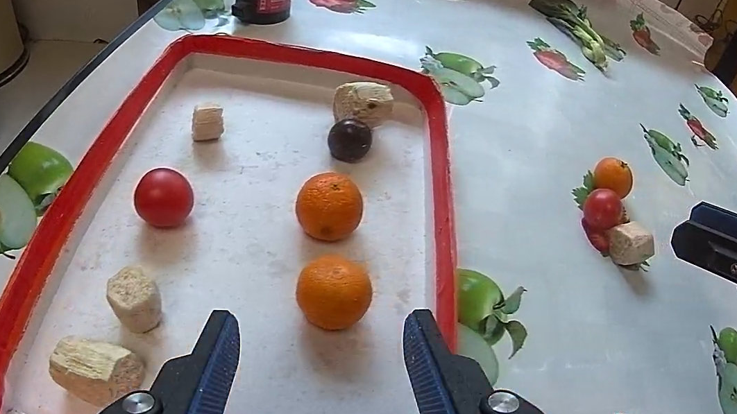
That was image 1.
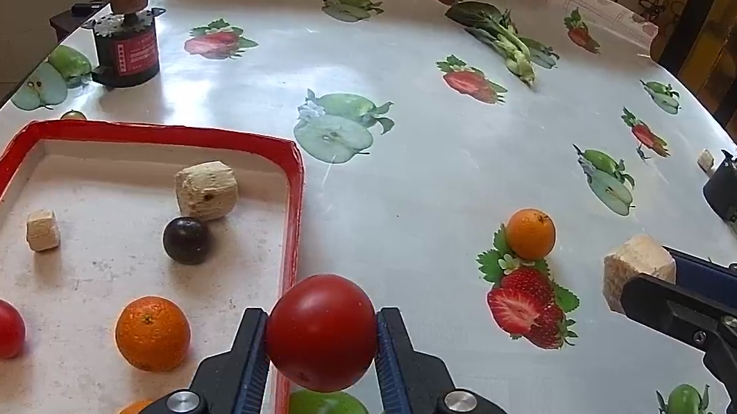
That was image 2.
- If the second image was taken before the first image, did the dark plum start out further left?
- yes
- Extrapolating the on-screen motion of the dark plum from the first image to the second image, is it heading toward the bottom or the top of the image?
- the bottom
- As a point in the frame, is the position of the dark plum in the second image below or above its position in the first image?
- below
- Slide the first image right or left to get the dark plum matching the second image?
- left
